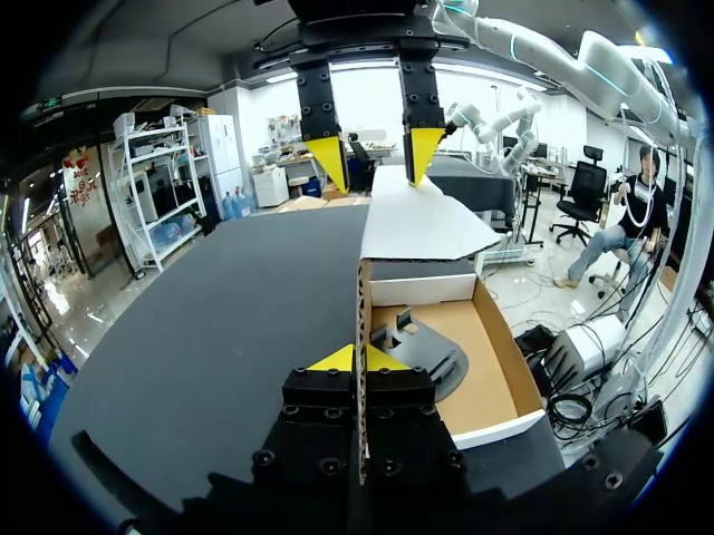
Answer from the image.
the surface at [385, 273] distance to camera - 34.6 centimetres
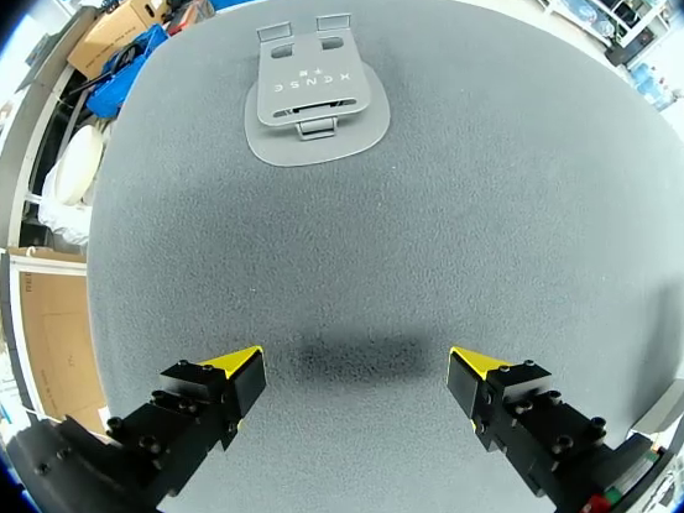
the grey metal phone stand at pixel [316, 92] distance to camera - 11.4 centimetres
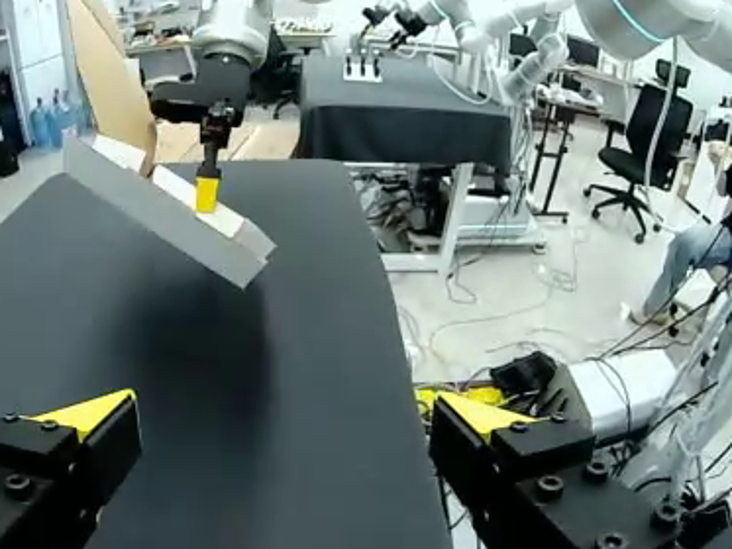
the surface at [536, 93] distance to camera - 186.1 centimetres
